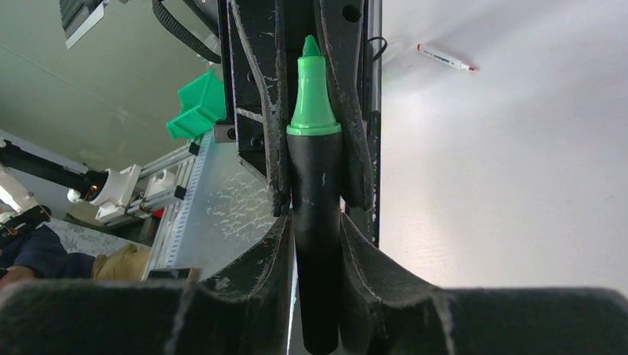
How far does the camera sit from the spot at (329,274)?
10.3 centimetres
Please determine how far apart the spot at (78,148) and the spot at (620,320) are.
262.5 centimetres
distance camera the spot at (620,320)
3.3 centimetres
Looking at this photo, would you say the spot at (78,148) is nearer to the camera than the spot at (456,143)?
No
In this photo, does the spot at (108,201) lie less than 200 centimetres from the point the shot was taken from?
Yes
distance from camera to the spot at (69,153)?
219.4 centimetres
